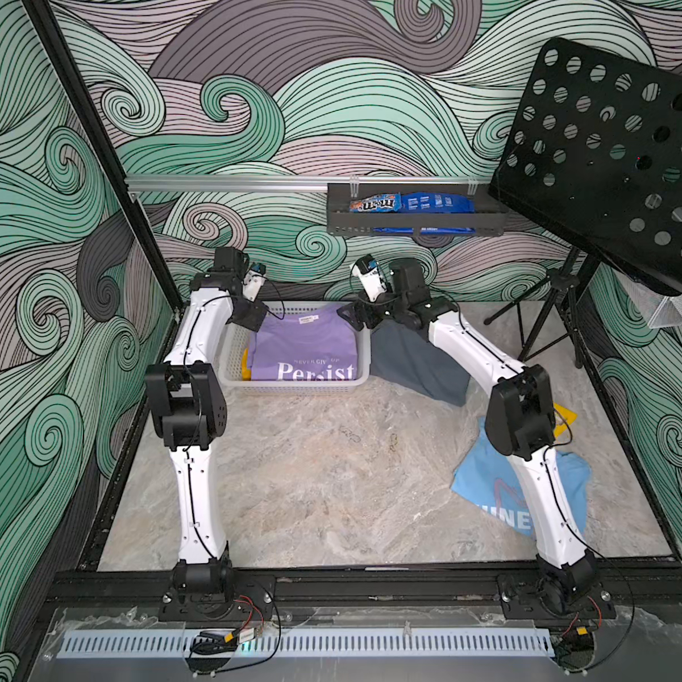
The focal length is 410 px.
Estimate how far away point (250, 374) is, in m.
0.985
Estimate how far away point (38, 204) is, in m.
0.733
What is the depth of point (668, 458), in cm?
89.4
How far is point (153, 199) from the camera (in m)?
1.018
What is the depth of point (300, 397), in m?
1.029
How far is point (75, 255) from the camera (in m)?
0.830
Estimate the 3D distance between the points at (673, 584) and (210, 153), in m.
1.295
